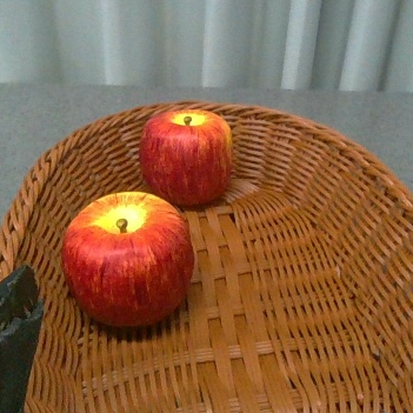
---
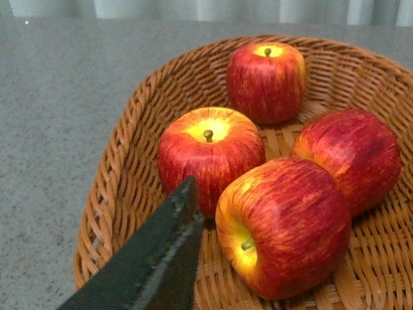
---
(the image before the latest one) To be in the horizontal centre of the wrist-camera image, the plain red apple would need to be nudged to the right.
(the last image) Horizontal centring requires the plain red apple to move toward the left.
